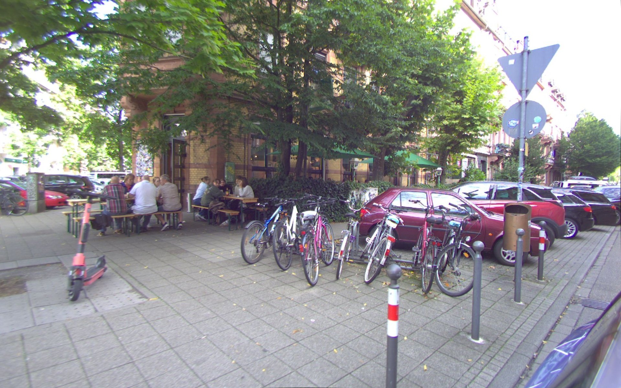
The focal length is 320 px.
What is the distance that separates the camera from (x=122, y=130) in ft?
24.8

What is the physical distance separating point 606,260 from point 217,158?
11.3 metres

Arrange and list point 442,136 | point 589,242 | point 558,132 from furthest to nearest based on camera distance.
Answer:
1. point 558,132
2. point 442,136
3. point 589,242

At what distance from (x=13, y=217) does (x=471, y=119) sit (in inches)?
754

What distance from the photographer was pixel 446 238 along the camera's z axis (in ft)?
18.6

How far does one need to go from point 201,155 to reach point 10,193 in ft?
21.2

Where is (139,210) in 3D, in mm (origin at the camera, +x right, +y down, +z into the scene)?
(-3856, 436, 7401)

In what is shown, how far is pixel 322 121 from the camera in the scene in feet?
30.9

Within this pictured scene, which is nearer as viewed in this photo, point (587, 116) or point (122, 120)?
point (122, 120)

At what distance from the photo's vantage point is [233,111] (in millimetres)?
6249

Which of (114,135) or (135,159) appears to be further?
(114,135)

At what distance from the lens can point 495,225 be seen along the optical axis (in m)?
6.20

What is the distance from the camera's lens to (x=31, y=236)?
22.7 feet

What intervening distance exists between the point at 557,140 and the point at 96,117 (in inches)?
2737

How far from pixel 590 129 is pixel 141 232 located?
64829 millimetres

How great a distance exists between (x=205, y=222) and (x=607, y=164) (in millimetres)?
63149

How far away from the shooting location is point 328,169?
16.1m

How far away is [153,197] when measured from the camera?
7593 millimetres

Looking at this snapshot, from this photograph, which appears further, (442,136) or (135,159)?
(442,136)

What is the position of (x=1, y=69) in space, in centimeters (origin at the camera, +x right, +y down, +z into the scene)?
(-354, -135, 373)

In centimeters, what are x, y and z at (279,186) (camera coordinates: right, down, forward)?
(-82, -12, 976)

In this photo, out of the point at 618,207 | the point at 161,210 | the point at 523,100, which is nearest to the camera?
the point at 523,100

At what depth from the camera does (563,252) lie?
7.44m
